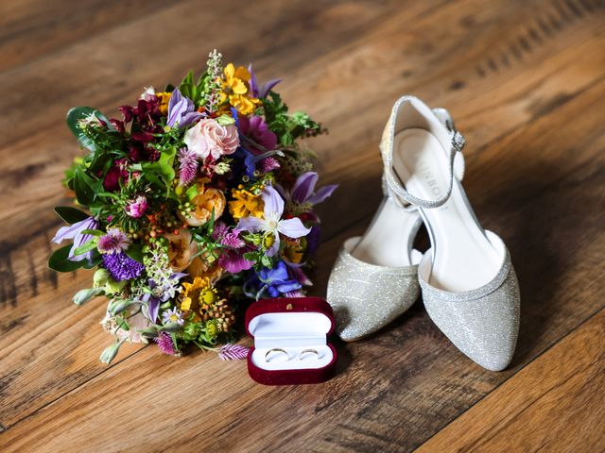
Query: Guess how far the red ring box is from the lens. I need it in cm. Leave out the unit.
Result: 91.1
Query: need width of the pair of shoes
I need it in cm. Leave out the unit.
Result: 13.9
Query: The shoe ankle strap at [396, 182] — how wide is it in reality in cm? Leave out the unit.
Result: 7.1
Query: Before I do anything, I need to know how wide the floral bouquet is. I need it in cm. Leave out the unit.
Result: 25.1
